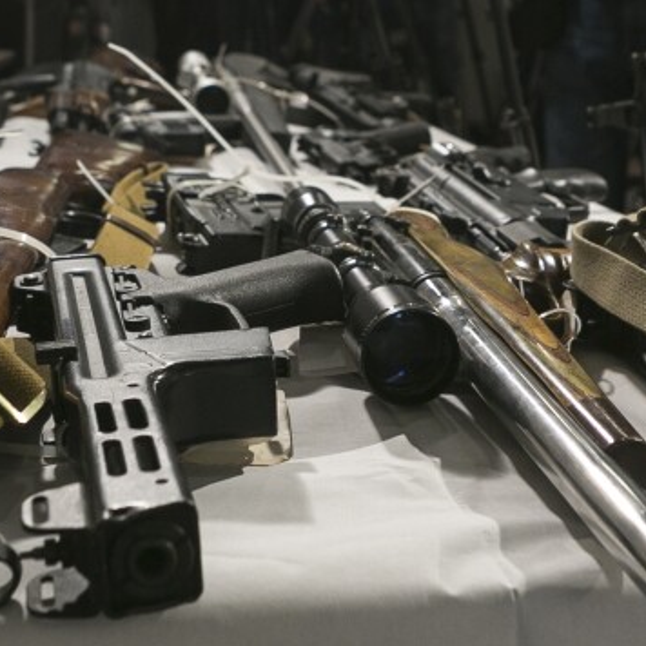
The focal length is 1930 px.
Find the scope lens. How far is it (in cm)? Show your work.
Position in the image: (409, 354)
Edges: (358, 356), (458, 354)
Apparent span = √((458 - 358)² + (356 - 354)²) = 100 px
Physical span ≈ 4.9 cm
Depth = focal length × physical span / apparent span = 1930 × 4.9 / 100 = 94.6 cm
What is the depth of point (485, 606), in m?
0.776
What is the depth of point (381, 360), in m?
0.955
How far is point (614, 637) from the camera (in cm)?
78.6
